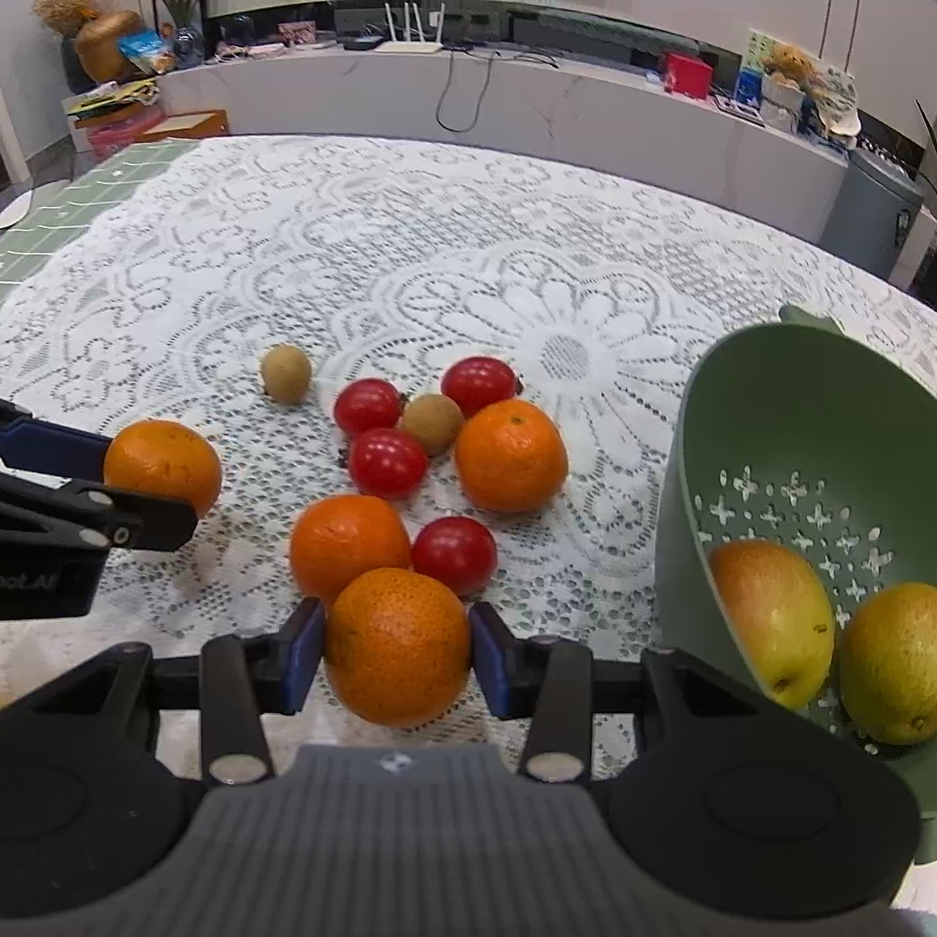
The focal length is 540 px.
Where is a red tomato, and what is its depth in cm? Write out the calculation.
Position in the image: (455, 551)
Edges: (420, 532), (493, 572)
Span in pixels = √((493 - 420)² + (572 - 532)²) = 83 px
True span ≈ 3.0 cm
Distance = focal length · true span / span in pixels = 540 · 3.0 / 83 = 19.5 cm
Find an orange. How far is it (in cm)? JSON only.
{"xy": [396, 652], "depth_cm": 12.5}
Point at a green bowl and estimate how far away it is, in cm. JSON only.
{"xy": [808, 444], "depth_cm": 20.7}
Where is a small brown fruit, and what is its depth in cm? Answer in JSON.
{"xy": [432, 418], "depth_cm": 22.9}
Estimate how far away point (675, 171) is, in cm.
125.2
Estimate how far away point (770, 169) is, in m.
1.09
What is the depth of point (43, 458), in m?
0.16
